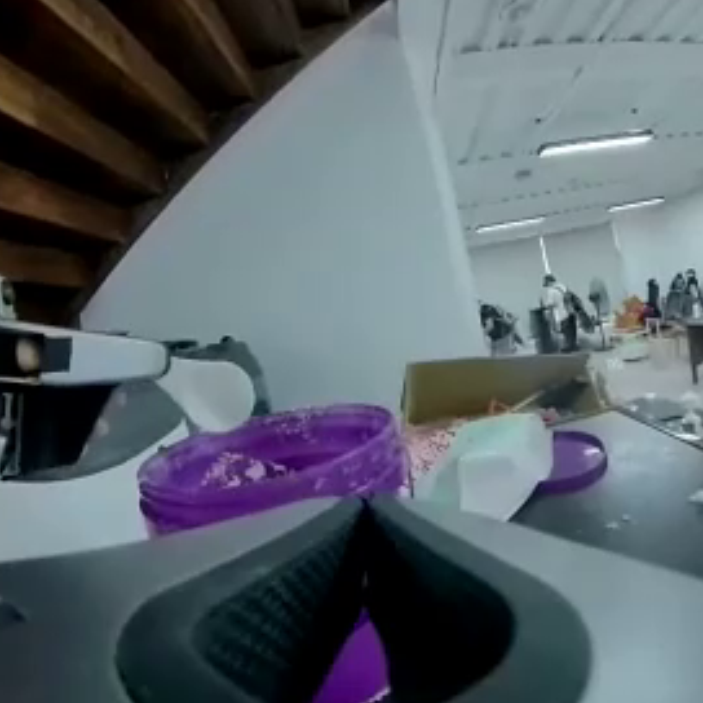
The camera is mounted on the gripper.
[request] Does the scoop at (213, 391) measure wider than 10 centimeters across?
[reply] no
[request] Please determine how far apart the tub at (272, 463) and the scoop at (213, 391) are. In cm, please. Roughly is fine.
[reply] 8 centimeters
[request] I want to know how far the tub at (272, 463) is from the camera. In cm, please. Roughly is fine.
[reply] 29 centimeters
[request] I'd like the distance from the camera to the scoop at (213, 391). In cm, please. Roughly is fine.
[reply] 25 centimeters
